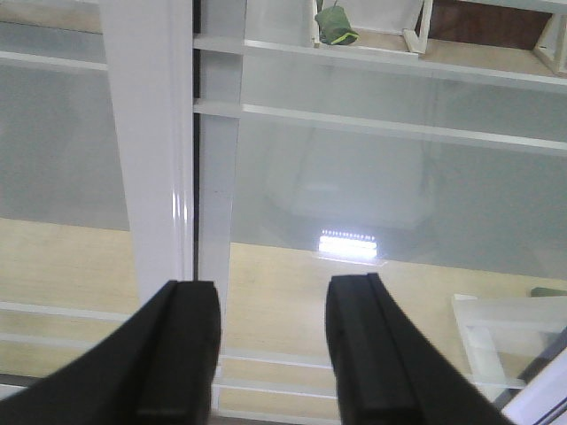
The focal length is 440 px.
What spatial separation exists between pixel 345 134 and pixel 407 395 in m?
0.393

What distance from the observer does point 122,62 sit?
407 mm

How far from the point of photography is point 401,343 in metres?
0.084

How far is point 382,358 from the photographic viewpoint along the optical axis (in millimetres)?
81

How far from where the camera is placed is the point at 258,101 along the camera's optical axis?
0.433m

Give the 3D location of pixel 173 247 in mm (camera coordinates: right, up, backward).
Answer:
(-124, -69, -553)

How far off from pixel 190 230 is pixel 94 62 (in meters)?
0.216

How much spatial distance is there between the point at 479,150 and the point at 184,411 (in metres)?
0.446

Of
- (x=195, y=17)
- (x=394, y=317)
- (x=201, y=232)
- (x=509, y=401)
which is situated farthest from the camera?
(x=509, y=401)

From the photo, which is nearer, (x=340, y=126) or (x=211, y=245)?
(x=340, y=126)

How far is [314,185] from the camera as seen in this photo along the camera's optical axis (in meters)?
0.504

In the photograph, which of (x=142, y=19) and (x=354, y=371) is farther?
(x=142, y=19)

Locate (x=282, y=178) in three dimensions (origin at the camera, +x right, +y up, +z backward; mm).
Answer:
(12, 16, -503)

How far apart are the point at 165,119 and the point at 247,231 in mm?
187

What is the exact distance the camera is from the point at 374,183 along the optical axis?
1.613 ft

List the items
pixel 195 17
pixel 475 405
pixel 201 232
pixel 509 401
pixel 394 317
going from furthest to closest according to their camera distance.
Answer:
pixel 509 401
pixel 201 232
pixel 195 17
pixel 394 317
pixel 475 405

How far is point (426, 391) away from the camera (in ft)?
0.234

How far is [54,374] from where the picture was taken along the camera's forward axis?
7.6 centimetres

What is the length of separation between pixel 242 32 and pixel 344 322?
0.341m

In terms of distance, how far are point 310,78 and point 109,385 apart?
38.0 cm

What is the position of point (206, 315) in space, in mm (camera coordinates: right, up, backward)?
(-14, -27, -98)

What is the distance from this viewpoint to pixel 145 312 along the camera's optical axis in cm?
9.5

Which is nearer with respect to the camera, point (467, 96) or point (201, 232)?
point (467, 96)
